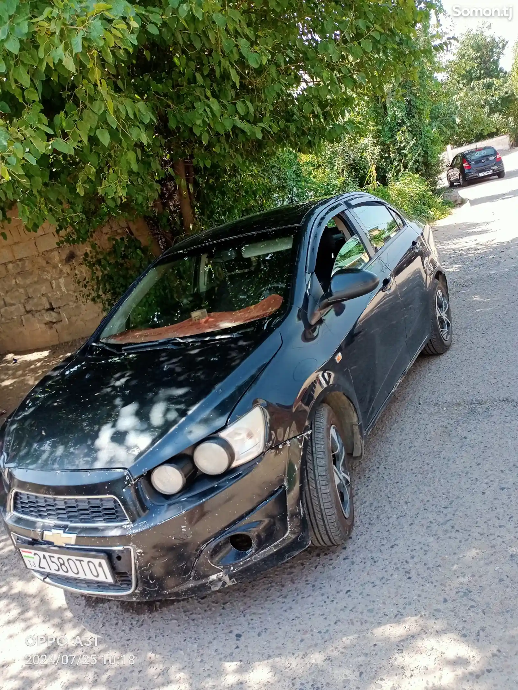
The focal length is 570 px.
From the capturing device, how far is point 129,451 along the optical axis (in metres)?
2.44

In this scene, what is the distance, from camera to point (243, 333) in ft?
9.96

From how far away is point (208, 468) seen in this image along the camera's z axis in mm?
2391

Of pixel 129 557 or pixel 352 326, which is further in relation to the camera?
pixel 352 326

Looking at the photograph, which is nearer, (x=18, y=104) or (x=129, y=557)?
(x=129, y=557)

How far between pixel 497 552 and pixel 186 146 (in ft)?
15.9

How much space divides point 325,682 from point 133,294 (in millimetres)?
2709

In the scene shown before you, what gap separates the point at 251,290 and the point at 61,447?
4.73ft

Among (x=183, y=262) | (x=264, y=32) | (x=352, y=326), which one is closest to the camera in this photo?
(x=352, y=326)

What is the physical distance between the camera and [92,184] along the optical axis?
4.75 meters

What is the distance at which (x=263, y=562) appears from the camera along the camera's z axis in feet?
8.21

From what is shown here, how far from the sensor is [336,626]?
8.07 ft

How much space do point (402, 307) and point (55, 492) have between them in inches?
107

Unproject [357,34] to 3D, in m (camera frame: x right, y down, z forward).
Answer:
(0.94, -2.98, 5.46)

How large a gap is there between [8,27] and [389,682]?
3348 millimetres

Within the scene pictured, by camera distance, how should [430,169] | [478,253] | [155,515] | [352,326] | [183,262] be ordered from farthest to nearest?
1. [430,169]
2. [478,253]
3. [183,262]
4. [352,326]
5. [155,515]

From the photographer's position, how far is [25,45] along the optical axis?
9.96 feet

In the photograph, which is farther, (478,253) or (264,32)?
(478,253)

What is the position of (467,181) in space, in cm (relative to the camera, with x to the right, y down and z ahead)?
(854, -670, 2333)

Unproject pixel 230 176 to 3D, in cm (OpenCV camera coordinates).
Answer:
(-39, -228, 770)

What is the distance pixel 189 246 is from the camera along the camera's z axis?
4117 millimetres

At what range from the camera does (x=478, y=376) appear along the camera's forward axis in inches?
179

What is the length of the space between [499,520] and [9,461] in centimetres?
243
